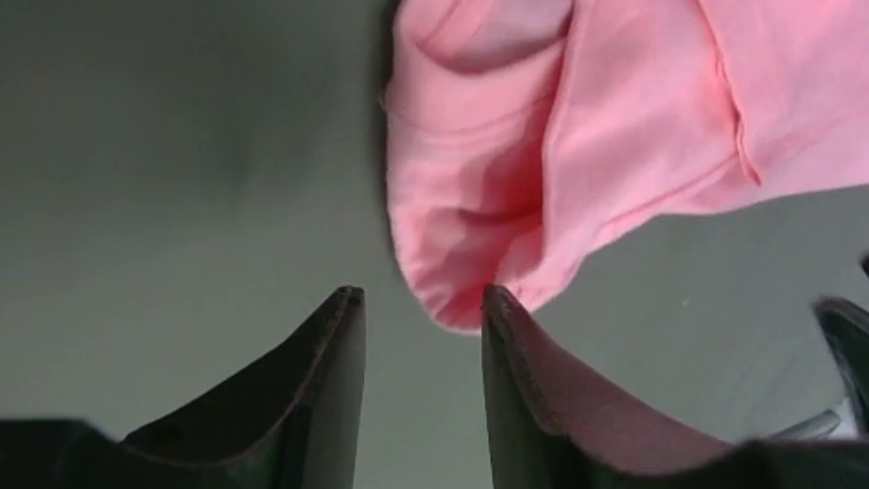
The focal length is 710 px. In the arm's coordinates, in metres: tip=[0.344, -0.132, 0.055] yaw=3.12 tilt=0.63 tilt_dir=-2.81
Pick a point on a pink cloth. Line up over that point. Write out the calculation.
Pink cloth: pixel (702, 0)
Going straight down, the gripper lands at: (332, 208)
Offset right in the picture: about 0.110 m
Offset up in the picture: about 0.032 m
Picture right, in the arm's axes = (cos(yaw), sin(yaw)) = (cos(3.12), sin(3.12)) = (-1.000, 0.022)
Picture up, in the arm's axes = (-sin(yaw), cos(yaw)) = (-0.022, -1.000)
Move = offset right * picture right + offset up * picture up = 0.110 * (-1.000, 0.022) + 0.032 * (-0.022, -1.000) = (-0.111, -0.030) m
Goal = tip + move = (0.344, -0.132) + (-0.111, -0.030) = (0.233, -0.162) m
Distance to move = sqrt((-0.111)^2 + (-0.030)^2) = 0.115 m
Lined up before the move (within 0.02 m)? 0.115 >= 0.02, so no
